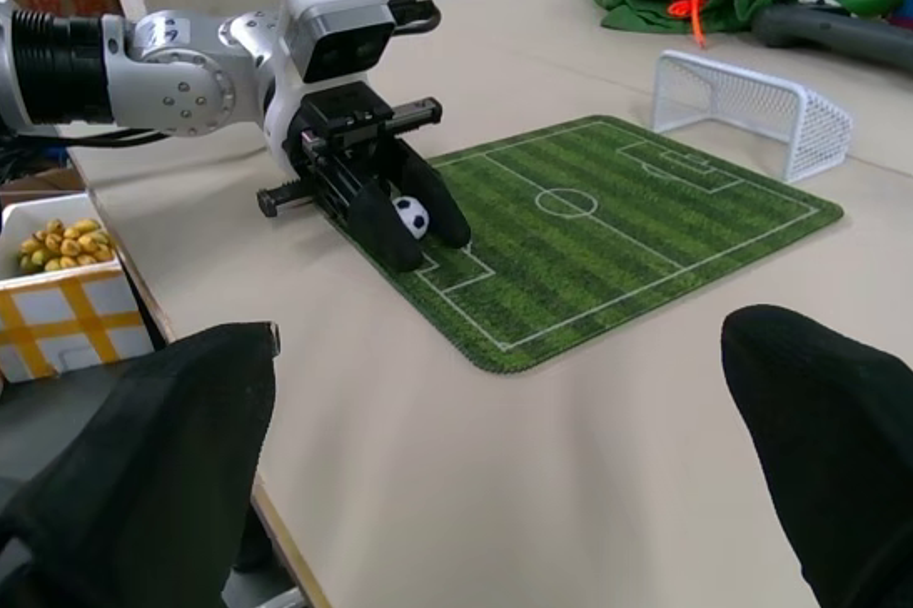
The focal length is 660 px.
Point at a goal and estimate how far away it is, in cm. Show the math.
Position in the image: (751, 109)
Endpoints: (655, 80), (847, 153)
Size in the image = √((847 − 655)² + (153 − 80)²) = 205 px
Actual size ≈ 12.9 cm
Depth = focal length × actual size ÷ size in the image = 660 × 12.9 ÷ 205 = 41.5 cm
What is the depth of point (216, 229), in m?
0.355
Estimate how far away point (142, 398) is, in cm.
7.0
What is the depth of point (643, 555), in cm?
18.6
